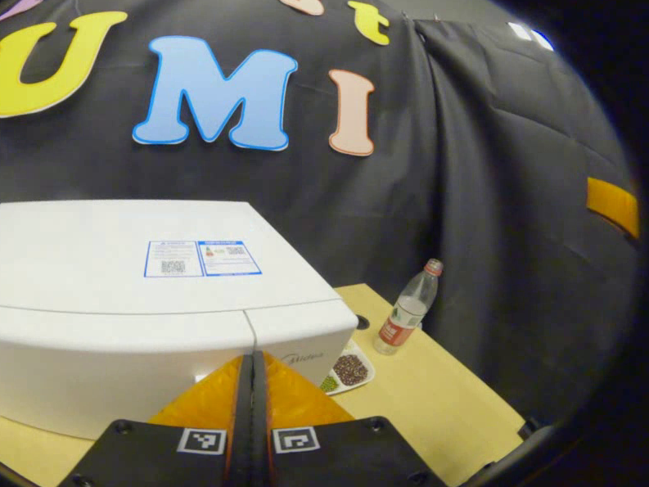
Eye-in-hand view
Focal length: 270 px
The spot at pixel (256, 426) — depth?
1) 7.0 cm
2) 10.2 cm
1)
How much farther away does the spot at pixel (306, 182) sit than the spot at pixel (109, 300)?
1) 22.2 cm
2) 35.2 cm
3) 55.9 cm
3)
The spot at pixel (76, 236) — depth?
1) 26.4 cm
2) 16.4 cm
2)
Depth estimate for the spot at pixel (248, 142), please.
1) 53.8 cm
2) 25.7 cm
1)
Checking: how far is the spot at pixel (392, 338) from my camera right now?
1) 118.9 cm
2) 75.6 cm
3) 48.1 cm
3)
